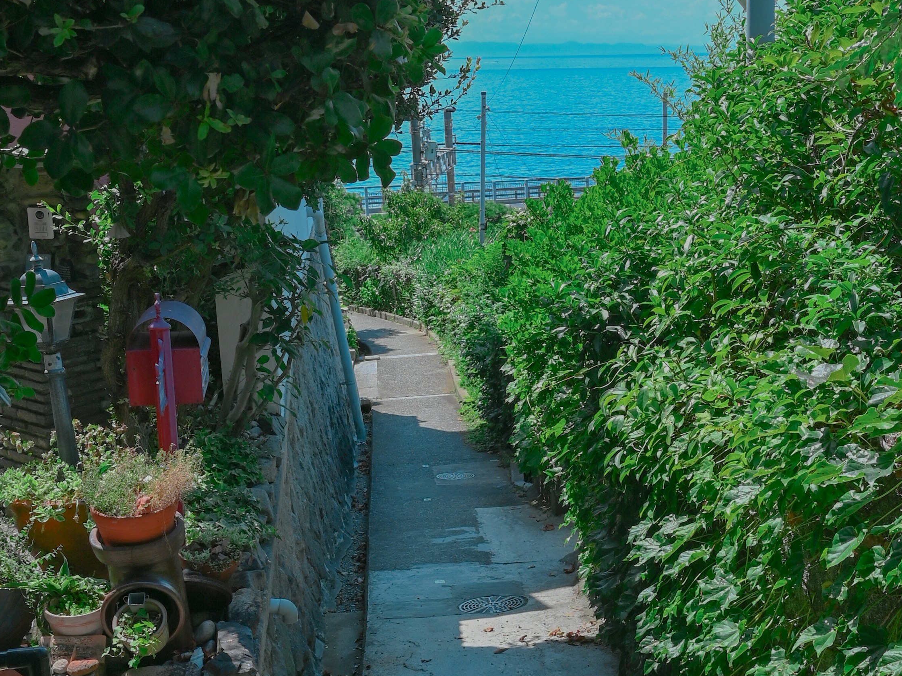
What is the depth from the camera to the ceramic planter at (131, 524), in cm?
498.8
